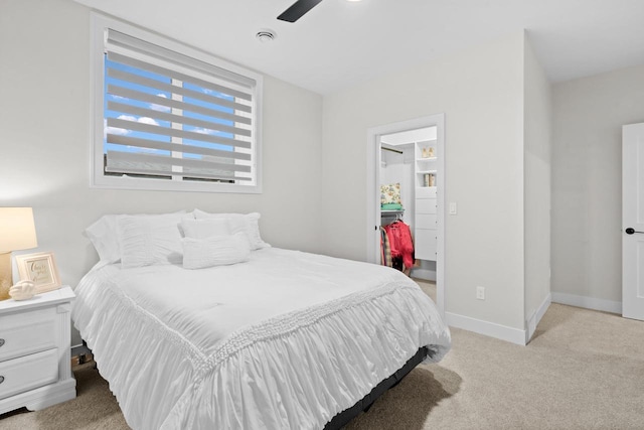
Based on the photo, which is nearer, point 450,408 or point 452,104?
point 450,408

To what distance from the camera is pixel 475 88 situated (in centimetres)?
299

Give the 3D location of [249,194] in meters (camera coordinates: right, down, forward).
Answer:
(-0.78, -0.22, 3.50)

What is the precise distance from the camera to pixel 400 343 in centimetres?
170

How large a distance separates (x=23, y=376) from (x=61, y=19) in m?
2.36

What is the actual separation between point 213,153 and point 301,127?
1277 millimetres

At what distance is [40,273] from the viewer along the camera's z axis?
2.07 metres

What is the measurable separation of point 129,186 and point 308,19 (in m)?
1.97

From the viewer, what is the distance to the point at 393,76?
3586 millimetres

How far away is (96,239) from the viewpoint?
7.80ft

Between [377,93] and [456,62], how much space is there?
0.90 metres

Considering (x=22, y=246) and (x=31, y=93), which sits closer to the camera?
(x=22, y=246)

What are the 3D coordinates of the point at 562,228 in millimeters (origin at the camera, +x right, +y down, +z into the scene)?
(2885, 157, 3912)

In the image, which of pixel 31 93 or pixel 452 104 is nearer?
pixel 31 93

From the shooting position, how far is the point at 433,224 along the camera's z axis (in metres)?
4.79

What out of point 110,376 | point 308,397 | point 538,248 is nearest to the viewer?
point 308,397

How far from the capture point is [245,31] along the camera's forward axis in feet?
9.14

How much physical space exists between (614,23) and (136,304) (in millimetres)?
3971

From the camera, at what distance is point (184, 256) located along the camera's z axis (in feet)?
7.40

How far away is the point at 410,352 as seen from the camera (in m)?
1.73

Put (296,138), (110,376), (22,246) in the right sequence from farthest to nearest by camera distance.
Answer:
(296,138), (22,246), (110,376)

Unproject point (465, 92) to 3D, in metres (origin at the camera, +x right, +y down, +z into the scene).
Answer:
(1.34, -1.15, 3.06)

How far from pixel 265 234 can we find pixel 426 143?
2891 mm
